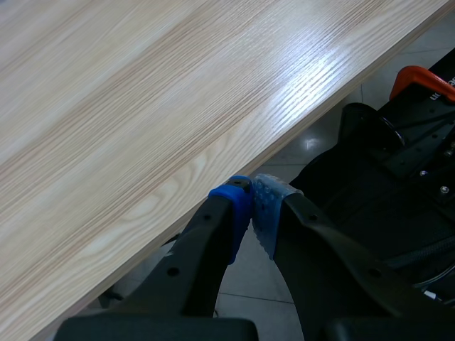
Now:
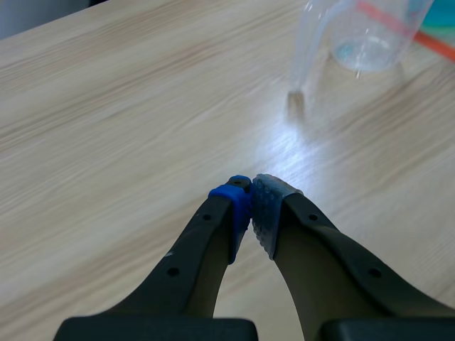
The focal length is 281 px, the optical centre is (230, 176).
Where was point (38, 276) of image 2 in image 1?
[22, 145]
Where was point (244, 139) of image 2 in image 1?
[149, 27]
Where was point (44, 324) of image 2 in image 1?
[26, 166]
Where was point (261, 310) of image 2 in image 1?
[148, 126]
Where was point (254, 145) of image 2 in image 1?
[156, 29]
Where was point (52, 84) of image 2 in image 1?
[23, 32]
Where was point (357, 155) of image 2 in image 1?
[228, 12]
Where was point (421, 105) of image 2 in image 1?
out of view
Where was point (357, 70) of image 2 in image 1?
out of view
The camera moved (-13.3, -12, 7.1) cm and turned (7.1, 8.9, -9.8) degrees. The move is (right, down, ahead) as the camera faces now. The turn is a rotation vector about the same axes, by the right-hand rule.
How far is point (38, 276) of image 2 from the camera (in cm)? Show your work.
Same point in image 1: (22, 145)
Lens distortion: small
With the camera's turn undone = (22, 145) rotated by (-7.1, -8.9, 9.8) degrees = (-44, 135)
Parallax in y = 135 - 276 = -141 px
Pixels from centre = 135 - 176 = -41 px
Depth = (focal length * move down - pixels from centre * move ahead) / parallax = (281 * (-12) - (-41) * 7.1) / (-141) = (-3372 - (-291.1)) / (-141) = -3080.9 / (-141) = 21.9 cm
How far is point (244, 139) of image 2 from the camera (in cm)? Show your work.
Same point in image 1: (149, 27)
Lens distortion: small
With the camera's turn undone = (149, 27) rotated by (-7.1, -8.9, 9.8) degrees = (130, 48)
Parallax in x = 130 - 244 = -114 px
Pixels from centre = 130 - 230 = -100 px
Depth = (focal length * move right - pixels from centre * move ahead) / parallax = (281 * (-13.3) - (-100) * 7.1) / (-114) = (-3737.3 - (-710)) / (-114) = -3027.3 / (-114) = 26.6 cm
